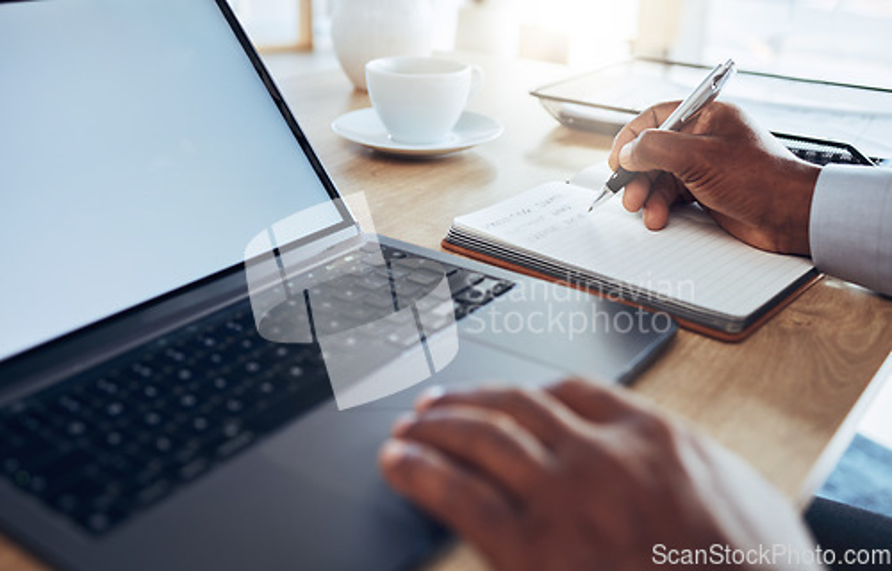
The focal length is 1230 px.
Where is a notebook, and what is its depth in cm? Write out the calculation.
Pixel: (635, 256)
Edges: (461, 216), (800, 291)
Size in pixels = √((800 − 461)² + (291 − 216)²) = 347 px
Physical size ≈ 21.6 cm
Depth = focal length × physical size / size in pixels = 1230 × 21.6 / 347 = 76.6 cm
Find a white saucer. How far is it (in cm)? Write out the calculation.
Pixel: (384, 143)
Edges: (332, 129), (500, 134)
Size in pixels = √((500 − 332)² + (134 − 129)²) = 168 px
Physical size ≈ 13.6 cm
Depth = focal length × physical size / size in pixels = 1230 × 13.6 / 168 = 99.6 cm
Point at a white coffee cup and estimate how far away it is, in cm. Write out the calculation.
Pixel: (420, 95)
Edges: (371, 99), (479, 88)
Size in pixels = √((479 − 371)² + (99 − 88)²) = 109 px
Physical size ≈ 8.2 cm
Depth = focal length × physical size / size in pixels = 1230 × 8.2 / 109 = 92.5 cm
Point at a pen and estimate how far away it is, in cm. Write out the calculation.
Pixel: (675, 124)
Edges: (589, 211), (732, 59)
Size in pixels = √((732 − 589)² + (211 − 59)²) = 209 px
Physical size ≈ 13.9 cm
Depth = focal length × physical size / size in pixels = 1230 × 13.9 / 209 = 81.8 cm
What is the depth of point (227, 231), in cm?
70.3
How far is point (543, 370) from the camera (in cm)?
64.0
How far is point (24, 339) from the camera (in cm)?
61.7
